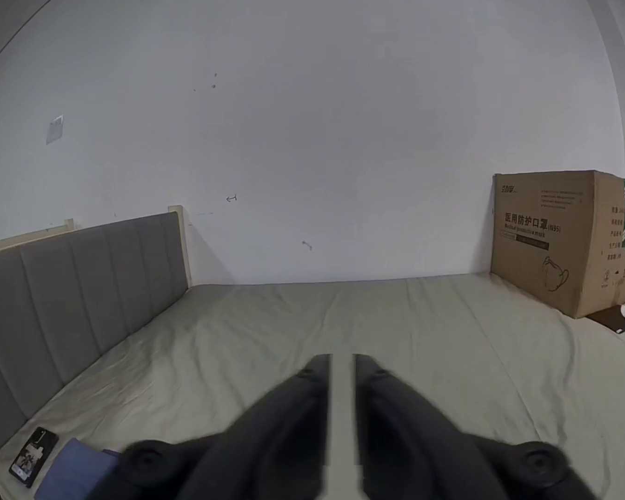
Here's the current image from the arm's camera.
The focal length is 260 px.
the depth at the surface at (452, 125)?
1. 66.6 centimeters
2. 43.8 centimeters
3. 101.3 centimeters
3
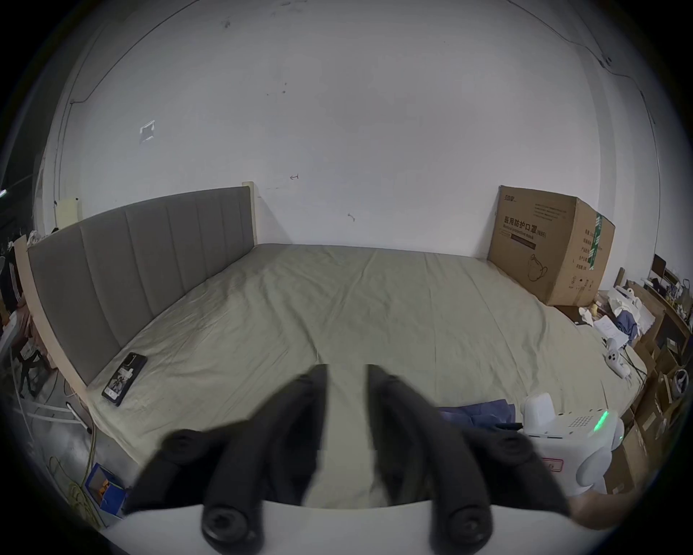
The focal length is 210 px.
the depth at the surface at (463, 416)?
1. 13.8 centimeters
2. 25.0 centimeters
2
